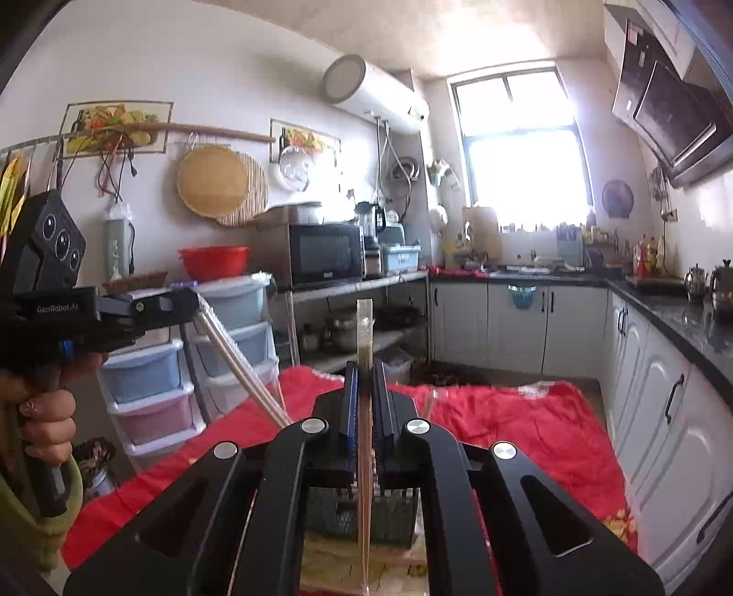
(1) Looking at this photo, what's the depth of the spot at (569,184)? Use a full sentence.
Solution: The distance from the camera to the spot at (569,184) is 166.7 cm.
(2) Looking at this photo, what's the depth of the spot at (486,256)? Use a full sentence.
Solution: The distance from the camera to the spot at (486,256) is 208.6 cm.
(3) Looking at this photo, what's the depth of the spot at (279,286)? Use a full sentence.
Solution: The distance from the camera to the spot at (279,286) is 112.1 cm.
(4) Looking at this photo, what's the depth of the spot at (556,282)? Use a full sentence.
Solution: The distance from the camera to the spot at (556,282) is 139.1 cm.
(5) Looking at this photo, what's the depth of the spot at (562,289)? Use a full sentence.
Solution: The distance from the camera to the spot at (562,289) is 137.1 cm.
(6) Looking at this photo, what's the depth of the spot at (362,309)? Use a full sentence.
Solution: The distance from the camera to the spot at (362,309) is 12.9 cm.
